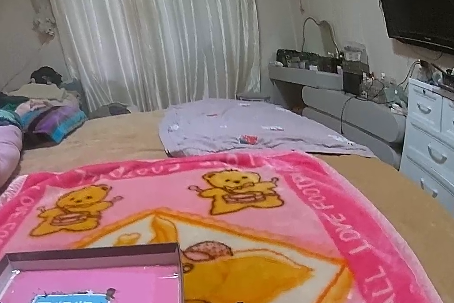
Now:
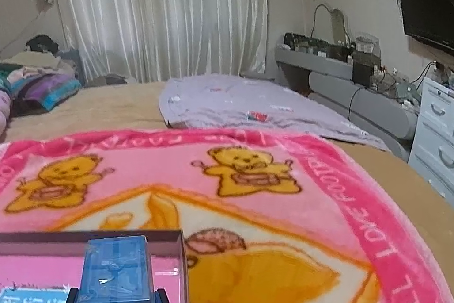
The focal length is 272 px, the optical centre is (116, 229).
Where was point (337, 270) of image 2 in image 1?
[312, 267]
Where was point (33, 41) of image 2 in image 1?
[37, 73]
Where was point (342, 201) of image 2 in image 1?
[320, 209]
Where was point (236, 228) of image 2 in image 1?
[225, 239]
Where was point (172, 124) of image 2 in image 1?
[171, 152]
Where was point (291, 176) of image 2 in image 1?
[276, 192]
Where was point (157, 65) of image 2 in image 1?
[156, 92]
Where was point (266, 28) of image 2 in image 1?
[259, 48]
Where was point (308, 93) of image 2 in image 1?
[302, 109]
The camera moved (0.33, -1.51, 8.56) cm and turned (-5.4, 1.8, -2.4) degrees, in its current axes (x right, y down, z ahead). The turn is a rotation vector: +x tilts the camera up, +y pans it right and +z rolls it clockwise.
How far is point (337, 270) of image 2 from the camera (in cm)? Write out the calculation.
In image 1: (312, 267)
Lens distortion: too large to triangulate
Estimated depth ≈ 25.2 cm
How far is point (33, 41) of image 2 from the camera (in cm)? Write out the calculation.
In image 1: (37, 73)
Lens distortion: too large to triangulate
Estimated depth ≈ 207.5 cm
